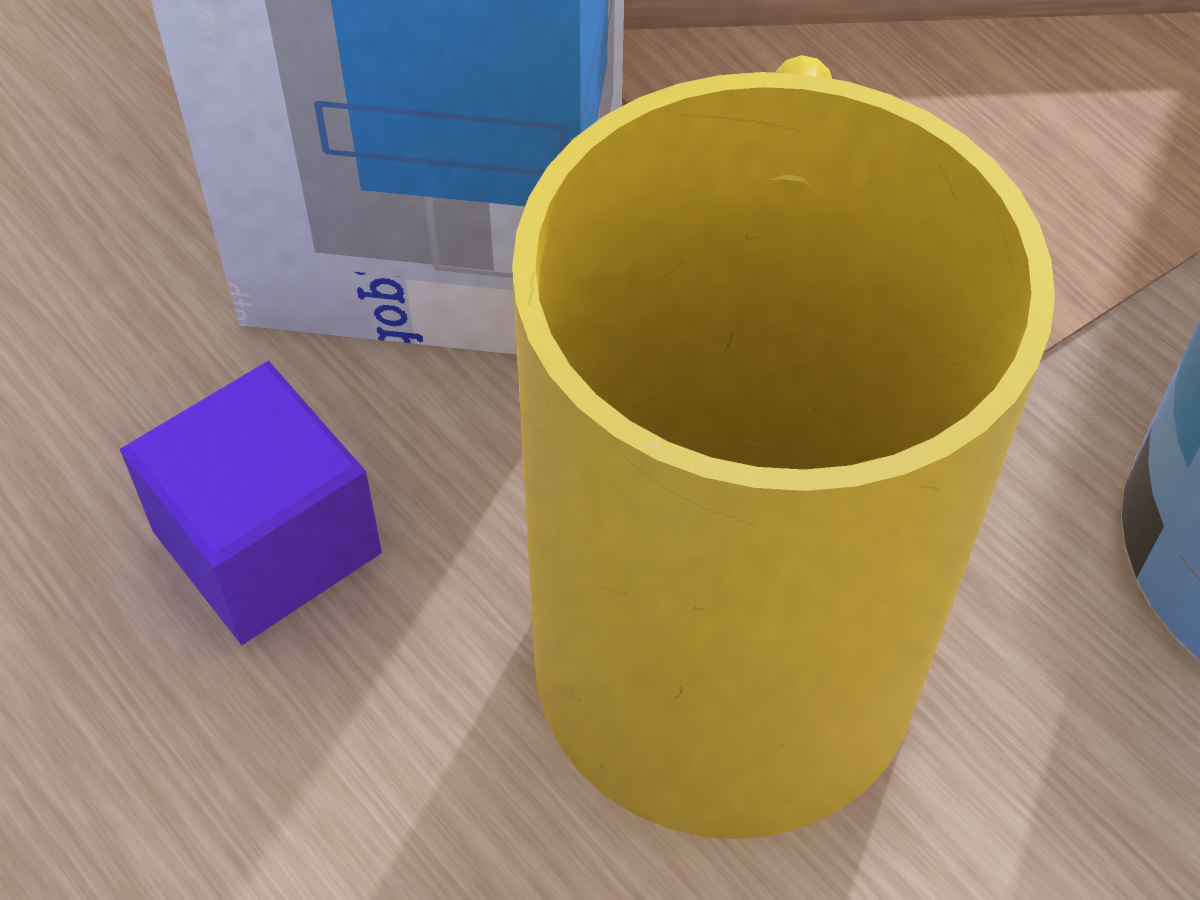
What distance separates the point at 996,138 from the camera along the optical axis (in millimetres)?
388

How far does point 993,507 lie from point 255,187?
15.3cm

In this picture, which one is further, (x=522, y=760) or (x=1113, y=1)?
(x=1113, y=1)

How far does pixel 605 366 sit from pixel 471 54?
0.186 feet

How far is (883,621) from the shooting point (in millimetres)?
240

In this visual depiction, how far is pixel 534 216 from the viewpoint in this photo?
22.9 cm

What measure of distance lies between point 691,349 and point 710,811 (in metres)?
0.077

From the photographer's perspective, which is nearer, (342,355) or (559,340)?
(559,340)

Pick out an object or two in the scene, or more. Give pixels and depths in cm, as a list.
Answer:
- mug (768, 348): 29.2 cm

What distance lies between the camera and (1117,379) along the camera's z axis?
0.352m

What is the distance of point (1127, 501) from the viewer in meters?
0.325

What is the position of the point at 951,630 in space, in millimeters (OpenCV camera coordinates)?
(65, 33, 320)

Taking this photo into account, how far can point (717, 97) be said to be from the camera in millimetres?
243

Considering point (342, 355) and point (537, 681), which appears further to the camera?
point (342, 355)

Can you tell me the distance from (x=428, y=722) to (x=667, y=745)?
0.056 m

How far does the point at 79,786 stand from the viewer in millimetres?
302

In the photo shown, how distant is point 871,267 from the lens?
0.266 meters

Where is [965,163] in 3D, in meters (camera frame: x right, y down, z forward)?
(0.050, -0.039, 0.236)
